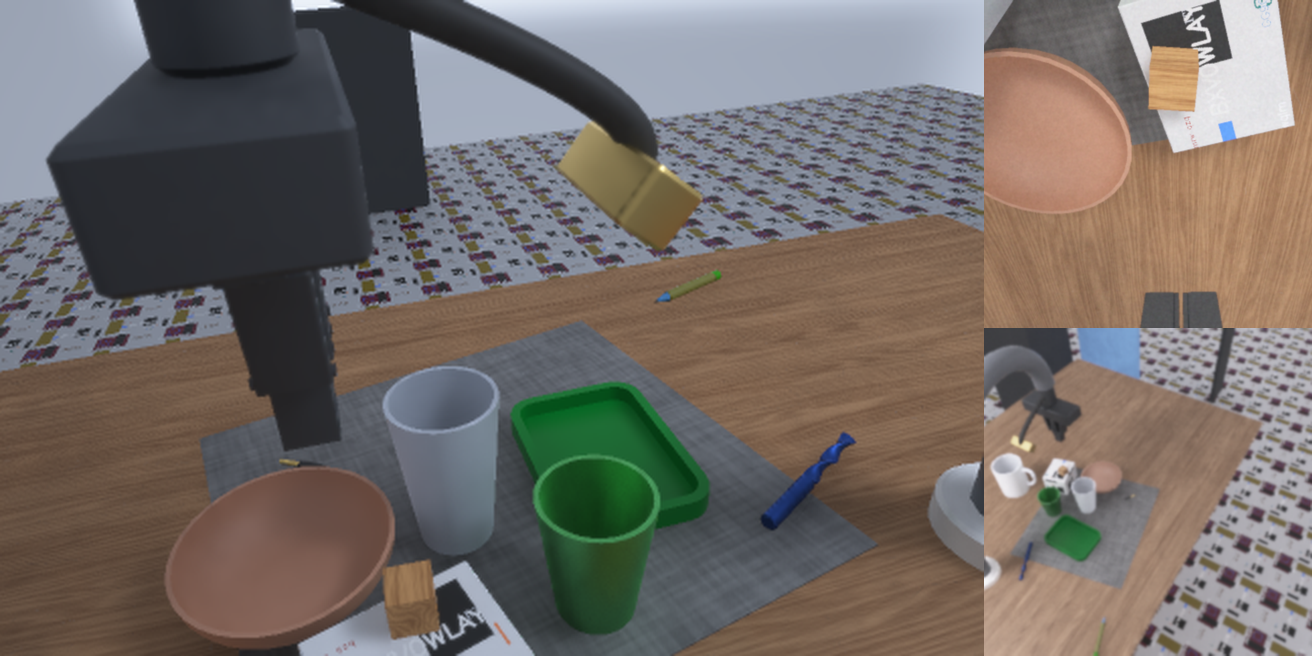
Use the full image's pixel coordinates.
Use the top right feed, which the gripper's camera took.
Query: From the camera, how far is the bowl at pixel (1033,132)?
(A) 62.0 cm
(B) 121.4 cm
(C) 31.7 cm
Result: C
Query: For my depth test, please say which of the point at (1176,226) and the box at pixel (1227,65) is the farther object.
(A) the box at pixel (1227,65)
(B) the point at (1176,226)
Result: B
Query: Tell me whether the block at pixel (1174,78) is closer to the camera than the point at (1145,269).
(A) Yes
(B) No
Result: A
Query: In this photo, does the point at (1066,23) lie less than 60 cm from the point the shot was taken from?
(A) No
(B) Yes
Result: B
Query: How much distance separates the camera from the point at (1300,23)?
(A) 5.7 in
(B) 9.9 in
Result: B
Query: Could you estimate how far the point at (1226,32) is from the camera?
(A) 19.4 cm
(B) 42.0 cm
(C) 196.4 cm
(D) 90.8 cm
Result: A
